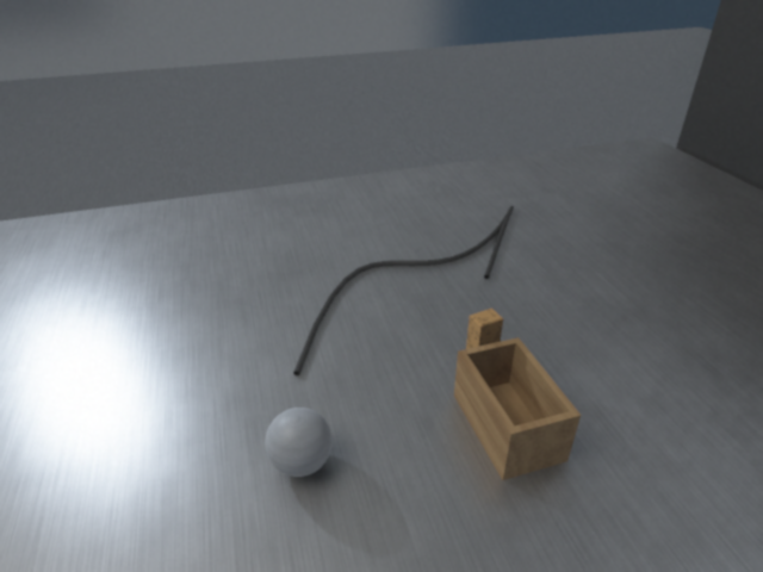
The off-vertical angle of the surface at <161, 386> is 90°.
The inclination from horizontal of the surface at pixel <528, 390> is 90°.
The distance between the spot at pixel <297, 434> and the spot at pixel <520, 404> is 0.154 m.
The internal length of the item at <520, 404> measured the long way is 0.064 m.
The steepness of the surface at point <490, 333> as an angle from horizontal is 90°.
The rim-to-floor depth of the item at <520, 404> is 0.037 m.
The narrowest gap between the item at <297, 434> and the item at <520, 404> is 0.092 m.
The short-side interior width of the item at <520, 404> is 0.036 m.
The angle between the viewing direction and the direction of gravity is 55°.
